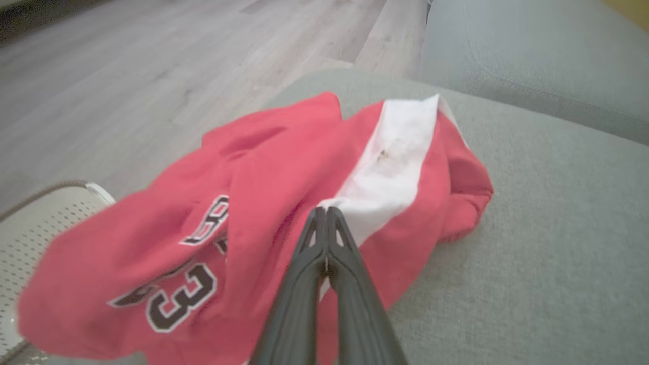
**What is the depth value of the garment at (284, 167)? No need to be exact.**
0.12m

**If I'm looking through this camera, how far away is the white perforated basket at (50, 213)? No need to be exact.**
0.45m

**Which of pixel (320, 185) and pixel (501, 173) is at the greater distance from the camera?**
pixel (501, 173)

**Camera distance of pixel (202, 108)? No need to be exact.**
0.82m

**Compute the norm of the vector from pixel (154, 154) to the white perforated basket at (50, 213). No need to be exact.**
0.29m

**How far away from the viewer does pixel (154, 154) sit? No need to be exact.**
0.69m

**In this picture, how far from the camera is pixel (457, 312)? No need to be exact.**
0.13m

**What's the depth to pixel (587, 277)? No need to be exact.**
0.14m

